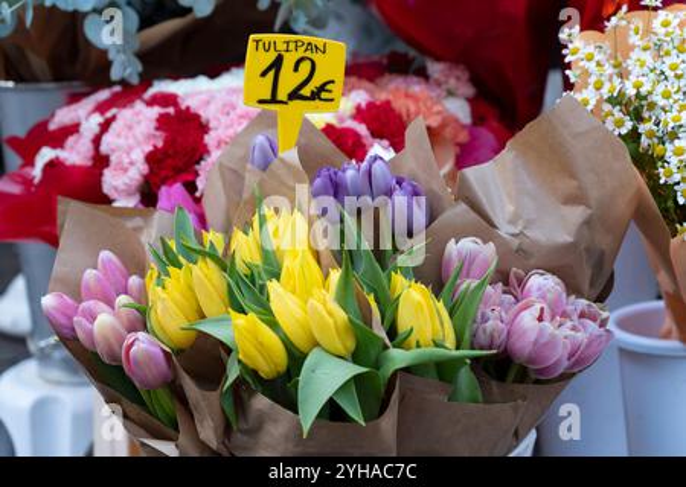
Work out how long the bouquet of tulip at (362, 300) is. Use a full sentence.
A ruler laid along the bouquet of tulip at (362, 300) would read about 0.5 m.
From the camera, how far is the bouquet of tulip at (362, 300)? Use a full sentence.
The bouquet of tulip at (362, 300) sits 1.2 m from the camera.
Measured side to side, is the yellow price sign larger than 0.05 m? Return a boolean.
true
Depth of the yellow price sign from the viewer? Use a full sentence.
Along the camera's viewing axis, the yellow price sign is 1.4 m out.
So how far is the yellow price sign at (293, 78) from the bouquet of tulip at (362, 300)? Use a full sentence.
As the crow flies, the yellow price sign at (293, 78) to the bouquet of tulip at (362, 300) is 0.3 m.
